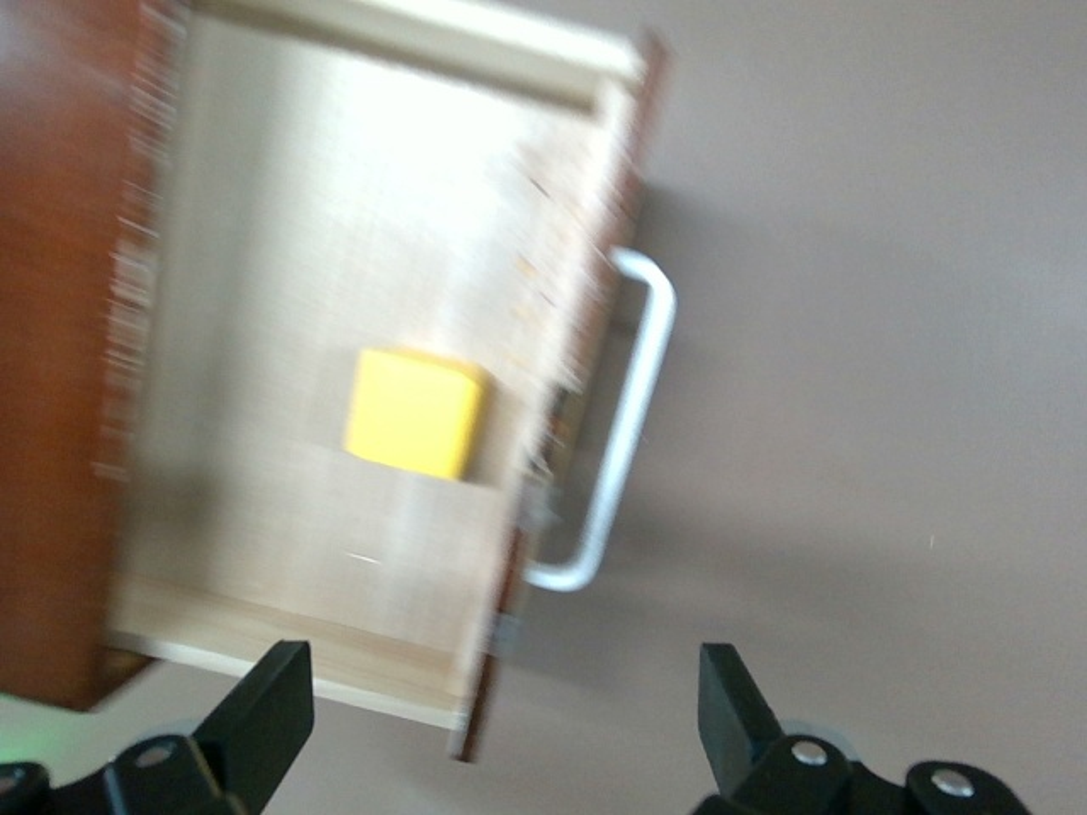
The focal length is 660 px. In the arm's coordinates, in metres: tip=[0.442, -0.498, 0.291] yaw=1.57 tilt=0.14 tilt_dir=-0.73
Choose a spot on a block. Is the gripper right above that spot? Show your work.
Block: pixel (413, 413)
Where the gripper would land: (553, 496)
Gap right in the picture ≈ -0.066 m
Gap up in the picture ≈ 0.036 m
Picture right, in the arm's axes = (cos(yaw), sin(yaw)) = (cos(1.57), sin(1.57)) = (0.001, 1.000)
Picture up, in the arm's axes = (-sin(yaw), cos(yaw)) = (-1.000, 0.001)
Move = gap right * picture right + gap up * picture up = -0.066 * (0.001, 1.000) + 0.036 * (-1.000, 0.001) = (-0.036, -0.066) m
Goal = tip + move = (0.442, -0.498) + (-0.036, -0.066) = (0.406, -0.564) m
Distance to move = sqrt((-0.036)^2 + (-0.066)^2) = 0.075 m
Lined up (within 0.02 m)? 0.075 >= 0.02, so no
